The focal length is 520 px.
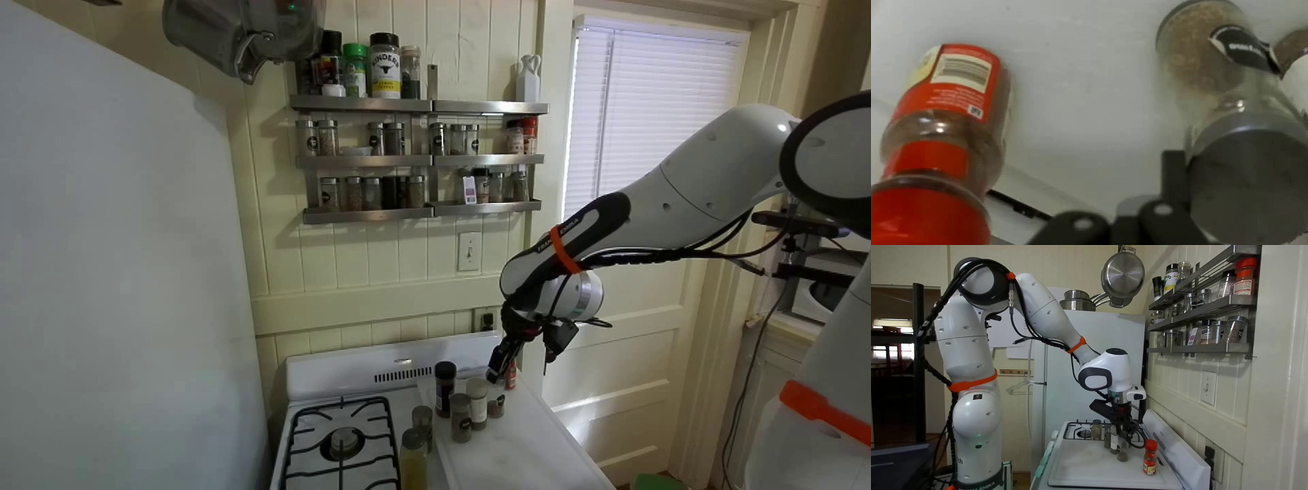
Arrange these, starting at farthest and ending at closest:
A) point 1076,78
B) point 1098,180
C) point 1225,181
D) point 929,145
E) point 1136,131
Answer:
point 1098,180
point 1136,131
point 1076,78
point 929,145
point 1225,181

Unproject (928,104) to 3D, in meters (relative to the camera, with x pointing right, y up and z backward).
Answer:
(-0.058, 0.007, -0.200)

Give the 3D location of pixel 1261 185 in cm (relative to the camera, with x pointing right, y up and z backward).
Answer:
(5.2, -1.9, -15.3)

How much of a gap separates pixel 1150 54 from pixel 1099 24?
2.8cm

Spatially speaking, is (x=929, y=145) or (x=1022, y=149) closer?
(x=929, y=145)

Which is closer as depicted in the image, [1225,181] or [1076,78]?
[1225,181]

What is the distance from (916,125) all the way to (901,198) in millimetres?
38

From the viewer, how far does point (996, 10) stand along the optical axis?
9.00 inches

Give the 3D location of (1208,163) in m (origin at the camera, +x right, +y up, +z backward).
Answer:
(0.035, -0.012, -0.153)

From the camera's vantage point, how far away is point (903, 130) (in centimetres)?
19.5

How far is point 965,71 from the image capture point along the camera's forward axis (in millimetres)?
217

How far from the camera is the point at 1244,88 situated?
16.6 cm

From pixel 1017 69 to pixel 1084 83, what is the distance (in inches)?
1.25

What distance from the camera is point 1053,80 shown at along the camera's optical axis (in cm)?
25.1

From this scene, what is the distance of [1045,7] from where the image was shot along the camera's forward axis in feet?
0.745

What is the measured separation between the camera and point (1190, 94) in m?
0.180

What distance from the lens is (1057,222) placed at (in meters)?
0.119

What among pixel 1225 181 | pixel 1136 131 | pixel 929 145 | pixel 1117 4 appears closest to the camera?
pixel 1225 181

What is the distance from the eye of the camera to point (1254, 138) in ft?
0.488

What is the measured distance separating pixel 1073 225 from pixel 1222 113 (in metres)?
0.066

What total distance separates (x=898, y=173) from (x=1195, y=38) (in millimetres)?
116

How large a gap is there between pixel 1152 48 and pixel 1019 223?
0.143 m

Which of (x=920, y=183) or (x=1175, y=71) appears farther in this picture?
(x=1175, y=71)
